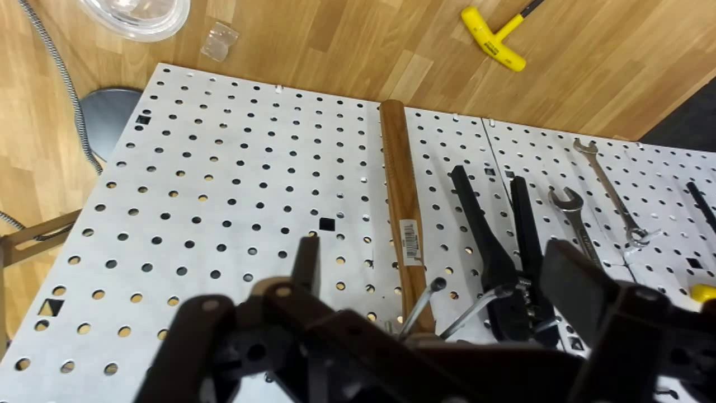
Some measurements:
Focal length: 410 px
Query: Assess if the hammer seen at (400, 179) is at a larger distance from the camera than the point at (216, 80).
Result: no
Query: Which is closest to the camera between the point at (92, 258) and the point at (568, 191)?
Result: the point at (92, 258)
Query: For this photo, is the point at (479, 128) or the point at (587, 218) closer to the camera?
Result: the point at (587, 218)
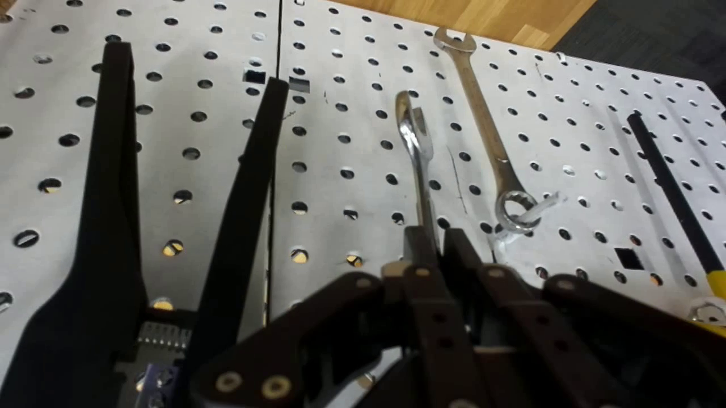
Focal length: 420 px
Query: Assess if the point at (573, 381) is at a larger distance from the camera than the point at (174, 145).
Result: no
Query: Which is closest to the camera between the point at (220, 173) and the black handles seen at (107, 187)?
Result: the black handles seen at (107, 187)
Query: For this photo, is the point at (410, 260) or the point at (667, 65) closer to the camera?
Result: the point at (410, 260)
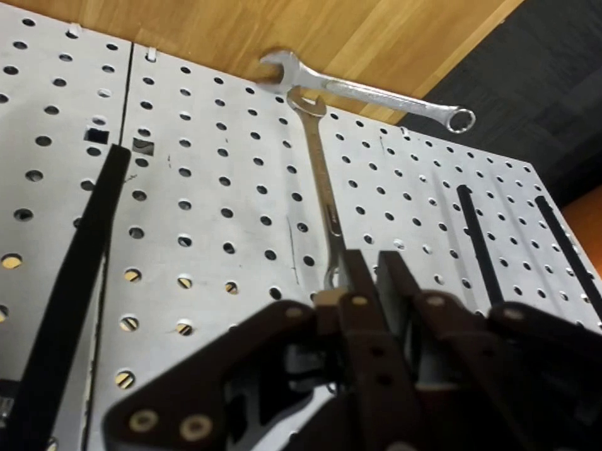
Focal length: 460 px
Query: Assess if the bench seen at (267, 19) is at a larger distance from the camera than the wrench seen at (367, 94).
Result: no
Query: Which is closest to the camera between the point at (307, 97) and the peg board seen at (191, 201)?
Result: the peg board seen at (191, 201)
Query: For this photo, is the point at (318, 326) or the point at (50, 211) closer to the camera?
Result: the point at (318, 326)
